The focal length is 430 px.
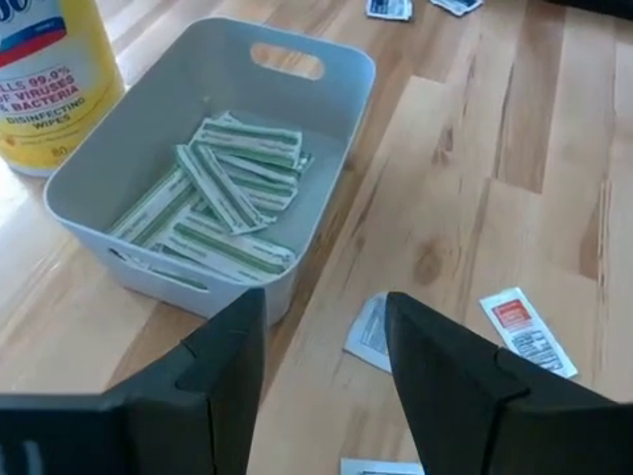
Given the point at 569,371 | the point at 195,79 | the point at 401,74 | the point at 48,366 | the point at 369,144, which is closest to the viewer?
the point at 48,366

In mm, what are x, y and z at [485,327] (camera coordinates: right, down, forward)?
(108, 58, 277)

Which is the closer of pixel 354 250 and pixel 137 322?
pixel 137 322

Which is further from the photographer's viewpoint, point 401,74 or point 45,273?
point 401,74

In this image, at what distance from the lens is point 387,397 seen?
248 mm

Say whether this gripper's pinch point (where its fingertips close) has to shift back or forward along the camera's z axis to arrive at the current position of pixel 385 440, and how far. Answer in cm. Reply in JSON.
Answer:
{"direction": "forward", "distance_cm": 12.6}

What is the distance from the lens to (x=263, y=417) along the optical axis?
0.237 meters

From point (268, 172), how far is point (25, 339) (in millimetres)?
195

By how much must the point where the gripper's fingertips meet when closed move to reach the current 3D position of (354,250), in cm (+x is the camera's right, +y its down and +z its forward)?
(2.2, -1.1, 19.2)

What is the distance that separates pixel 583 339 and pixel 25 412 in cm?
31.6

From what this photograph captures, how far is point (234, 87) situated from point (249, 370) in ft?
0.983

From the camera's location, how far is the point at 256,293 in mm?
103

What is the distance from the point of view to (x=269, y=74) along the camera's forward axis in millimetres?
323

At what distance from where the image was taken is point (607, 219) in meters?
0.334

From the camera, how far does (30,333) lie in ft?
0.822

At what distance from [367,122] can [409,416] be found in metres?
0.316

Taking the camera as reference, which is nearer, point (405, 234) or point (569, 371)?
point (569, 371)

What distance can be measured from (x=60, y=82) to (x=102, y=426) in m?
0.290

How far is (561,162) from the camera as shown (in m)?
0.364

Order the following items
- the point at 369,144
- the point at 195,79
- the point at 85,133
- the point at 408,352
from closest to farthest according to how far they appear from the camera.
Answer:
the point at 408,352 → the point at 85,133 → the point at 195,79 → the point at 369,144

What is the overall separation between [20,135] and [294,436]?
25.9cm

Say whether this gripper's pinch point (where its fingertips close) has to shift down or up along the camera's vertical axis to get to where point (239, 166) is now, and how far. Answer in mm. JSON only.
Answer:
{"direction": "up", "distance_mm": 74}

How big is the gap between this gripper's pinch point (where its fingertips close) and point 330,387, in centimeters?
15.5

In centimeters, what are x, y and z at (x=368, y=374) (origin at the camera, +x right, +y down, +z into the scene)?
(3.1, 8.1, 25.5)

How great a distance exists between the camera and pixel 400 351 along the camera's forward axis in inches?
3.79

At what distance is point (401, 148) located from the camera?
1.183 feet

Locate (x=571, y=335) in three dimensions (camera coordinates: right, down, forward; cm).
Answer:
(16.3, 6.3, 27.9)
